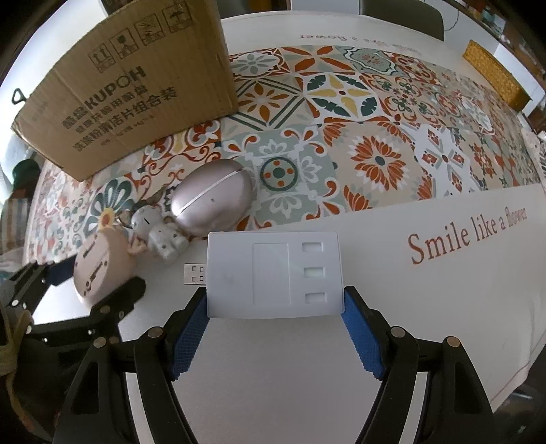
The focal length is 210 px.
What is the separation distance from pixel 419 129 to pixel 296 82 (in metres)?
0.150

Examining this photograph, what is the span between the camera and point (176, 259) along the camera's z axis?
0.150 m

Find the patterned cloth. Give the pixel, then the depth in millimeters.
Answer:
(375, 137), 169 millimeters

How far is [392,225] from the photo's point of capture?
0.480 feet

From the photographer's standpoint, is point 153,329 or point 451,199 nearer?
point 153,329

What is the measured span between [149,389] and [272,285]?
0.078m

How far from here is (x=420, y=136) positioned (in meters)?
0.168

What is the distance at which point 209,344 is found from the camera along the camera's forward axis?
0.434ft

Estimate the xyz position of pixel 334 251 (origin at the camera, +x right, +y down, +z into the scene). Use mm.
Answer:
(32, 9, 114)

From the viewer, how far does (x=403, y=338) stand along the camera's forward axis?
66 millimetres

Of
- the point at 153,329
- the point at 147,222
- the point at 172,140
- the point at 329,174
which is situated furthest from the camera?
the point at 172,140

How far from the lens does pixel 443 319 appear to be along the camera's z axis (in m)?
0.123

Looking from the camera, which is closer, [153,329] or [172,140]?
[153,329]

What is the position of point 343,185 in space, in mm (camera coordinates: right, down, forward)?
(53, -39, 157)

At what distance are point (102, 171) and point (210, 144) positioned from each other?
6.07 inches

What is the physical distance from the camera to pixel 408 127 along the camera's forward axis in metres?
0.172

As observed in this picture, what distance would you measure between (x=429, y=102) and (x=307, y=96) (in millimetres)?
177

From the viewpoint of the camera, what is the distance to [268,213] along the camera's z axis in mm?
155
